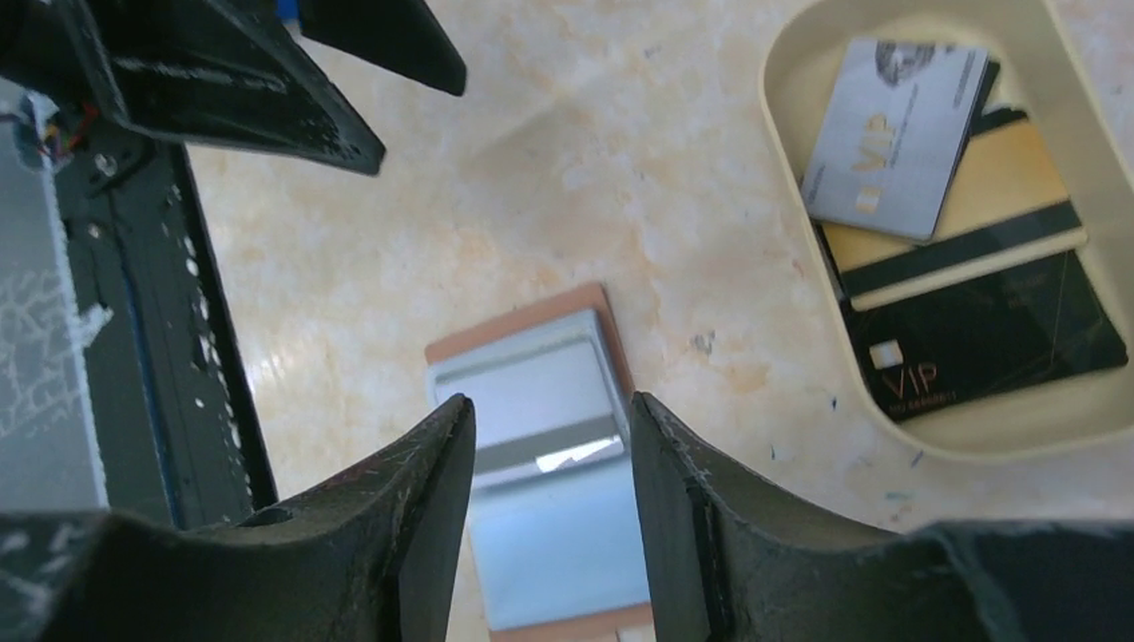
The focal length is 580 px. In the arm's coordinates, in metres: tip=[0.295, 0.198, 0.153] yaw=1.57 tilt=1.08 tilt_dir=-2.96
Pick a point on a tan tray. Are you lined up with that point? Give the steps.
Tan tray: pixel (1049, 417)
Going straight down, the gripper lands at: (647, 416)
Error right in the image ≈ 0.155 m
Error up in the image ≈ -0.002 m
Image right, in the arm's axes = (cos(yaw), sin(yaw)) = (cos(1.57), sin(1.57)) = (0.001, 1.000)
Image up, in the arm's axes = (-sin(yaw), cos(yaw)) = (-1.000, 0.001)
Move = error right × image right + error up × image up = 0.155 × (0.001, 1.000) + (-0.002) × (-1.000, 0.001) = (0.002, 0.155) m
Target = tip + move = (0.295, 0.198) + (0.002, 0.155) = (0.297, 0.353) m
Distance to move = √(0.002² + 0.155²) = 0.155 m
Lined up (within 0.02 m)? 0.155 ≥ 0.02, so no
